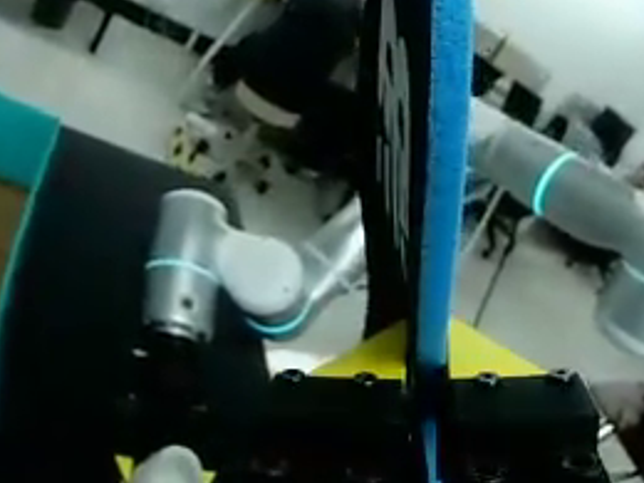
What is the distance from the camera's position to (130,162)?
3.123 ft

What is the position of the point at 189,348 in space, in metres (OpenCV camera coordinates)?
(-0.161, 0.131, 0.610)

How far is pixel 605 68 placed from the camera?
377.4cm

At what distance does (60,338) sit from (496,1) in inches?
138.45

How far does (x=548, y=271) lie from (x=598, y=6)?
7.028 feet

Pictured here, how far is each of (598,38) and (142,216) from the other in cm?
399.7

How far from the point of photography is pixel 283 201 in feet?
8.454

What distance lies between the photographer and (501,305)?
3006mm

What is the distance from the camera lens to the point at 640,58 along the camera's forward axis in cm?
376.2

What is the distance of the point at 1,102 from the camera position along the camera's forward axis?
0.632m

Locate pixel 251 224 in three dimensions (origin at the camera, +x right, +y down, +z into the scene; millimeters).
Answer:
(-313, -69, 2319)

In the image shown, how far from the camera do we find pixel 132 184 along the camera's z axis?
36.15 inches

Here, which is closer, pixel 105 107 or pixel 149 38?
pixel 105 107

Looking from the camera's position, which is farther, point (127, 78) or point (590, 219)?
point (127, 78)

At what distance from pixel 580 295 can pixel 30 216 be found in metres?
3.944

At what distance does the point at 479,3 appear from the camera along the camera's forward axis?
3218 mm
